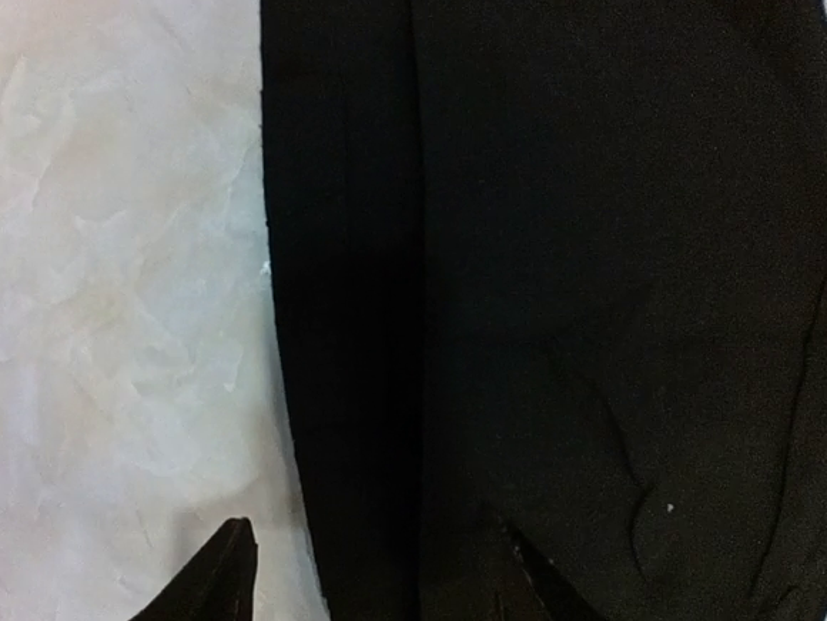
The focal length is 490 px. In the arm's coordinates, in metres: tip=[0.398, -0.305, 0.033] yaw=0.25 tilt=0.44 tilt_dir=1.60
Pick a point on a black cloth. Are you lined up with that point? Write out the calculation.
Black cloth: at (546, 169)
Where the gripper would land: (357, 495)
Error right in the image ≈ 0.052 m
Error up in the image ≈ 0.088 m
Image right, in the arm's axes = (cos(yaw), sin(yaw)) = (cos(0.25), sin(0.25)) = (0.969, 0.247)
Image up, in the arm's axes = (-sin(yaw), cos(yaw)) = (-0.247, 0.969)
Move = error right * image right + error up * image up = 0.052 * (0.969, 0.247) + 0.088 * (-0.247, 0.969) = (0.029, 0.098) m
Goal = tip + move = (0.398, -0.305) + (0.029, 0.098) = (0.427, -0.207) m
Length of the move = sqrt(0.029^2 + 0.098^2) = 0.102 m
Lined up (within 0.02 m)? 0.102 >= 0.02, so no
